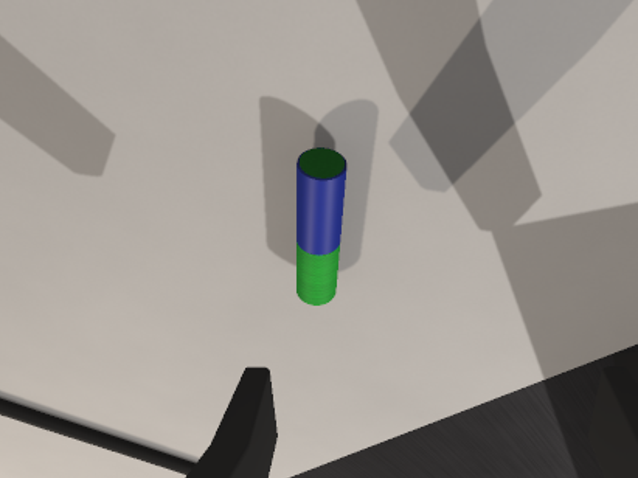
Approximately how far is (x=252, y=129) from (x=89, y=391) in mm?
154

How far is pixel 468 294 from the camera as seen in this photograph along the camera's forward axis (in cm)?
15.7

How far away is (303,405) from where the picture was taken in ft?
0.720

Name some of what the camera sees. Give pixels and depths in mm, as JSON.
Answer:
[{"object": "battery", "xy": [319, 222], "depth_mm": 132}]

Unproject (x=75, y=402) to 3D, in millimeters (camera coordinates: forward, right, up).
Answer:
(248, -96, -65)

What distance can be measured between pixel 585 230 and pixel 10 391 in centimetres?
22.6

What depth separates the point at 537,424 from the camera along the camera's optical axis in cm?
20.8

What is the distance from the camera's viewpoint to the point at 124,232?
163 millimetres

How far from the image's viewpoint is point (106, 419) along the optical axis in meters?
0.256

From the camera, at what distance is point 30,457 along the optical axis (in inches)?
11.91

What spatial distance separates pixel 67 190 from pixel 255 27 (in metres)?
0.071

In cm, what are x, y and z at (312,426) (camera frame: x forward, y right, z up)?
(23.1, -0.2, -7.2)

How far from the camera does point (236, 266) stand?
0.543 feet

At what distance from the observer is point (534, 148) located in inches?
4.71
